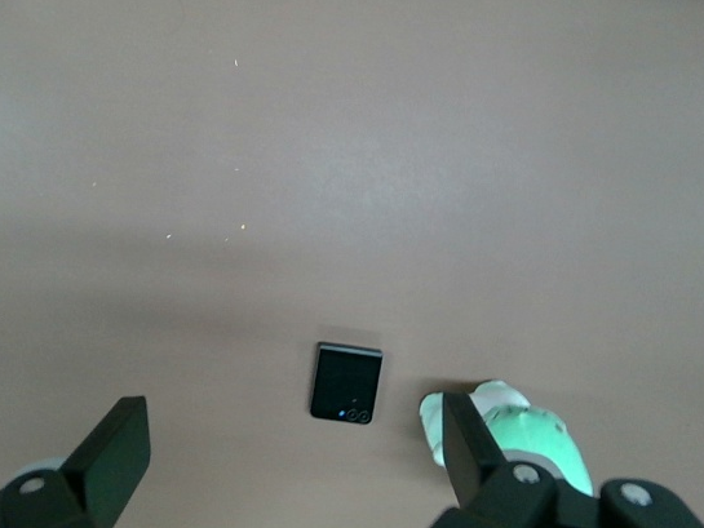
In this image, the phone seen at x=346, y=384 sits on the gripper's right.
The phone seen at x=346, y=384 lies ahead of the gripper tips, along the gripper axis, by 375 mm.
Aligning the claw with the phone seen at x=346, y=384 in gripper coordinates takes 34 mm to the right and 166 mm down.
